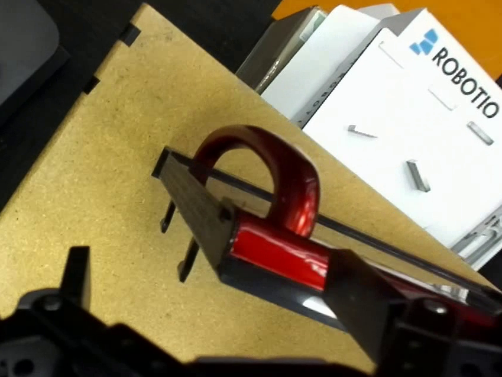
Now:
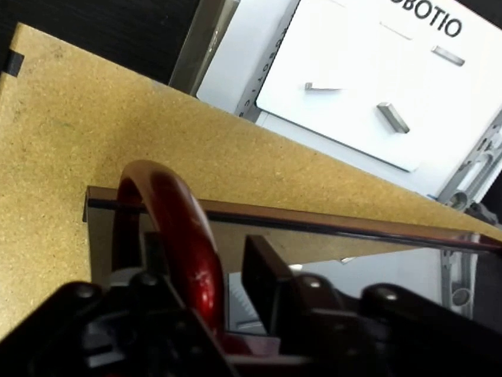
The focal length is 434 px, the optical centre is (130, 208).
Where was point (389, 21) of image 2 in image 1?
[437, 89]
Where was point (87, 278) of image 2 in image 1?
[135, 233]
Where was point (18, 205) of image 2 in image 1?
[97, 154]
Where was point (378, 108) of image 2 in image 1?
[407, 163]
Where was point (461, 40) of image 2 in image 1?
[495, 122]
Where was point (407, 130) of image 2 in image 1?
[427, 189]
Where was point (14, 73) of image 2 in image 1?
[128, 43]
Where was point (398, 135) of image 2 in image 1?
[418, 193]
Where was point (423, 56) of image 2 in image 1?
[458, 128]
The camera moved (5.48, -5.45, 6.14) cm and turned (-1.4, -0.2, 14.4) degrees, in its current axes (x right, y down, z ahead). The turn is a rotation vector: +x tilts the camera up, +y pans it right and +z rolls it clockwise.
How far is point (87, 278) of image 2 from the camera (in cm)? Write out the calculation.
In image 1: (135, 233)
Lens distortion: small
Without the rotation = (135, 233) rotated by (1.4, 0.2, -14.4) degrees = (141, 220)
Parallax in y = 220 − 278 = -58 px
Pixels from centre = 220 − 208 = 12 px
Depth = (focal length × move down − pixels from centre × move ahead) ÷ parallax = (434 × (-5.45) − 12 × 6.14) ÷ (-58) = (-2365.3 − 73.68) ÷ (-58) = -2438.98 ÷ (-58) = 42.1 cm
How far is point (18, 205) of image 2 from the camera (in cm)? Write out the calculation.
In image 1: (97, 154)
Lens distortion: small
Without the rotation = (97, 154) rotated by (1.4, 0.2, -14.4) degrees = (85, 153)
Parallax in x = 85 − 18 = 67 px
Pixels from centre = 85 − 130 = -45 px
Depth = (focal length × move right − pixels from centre × move ahead) ÷ parallax = (434 × 5.48 − (-45) × 6.14) ÷ 67 = (2378.32 − (-276.3)) ÷ 67 = 2654.62 ÷ 67 = 39.6 cm
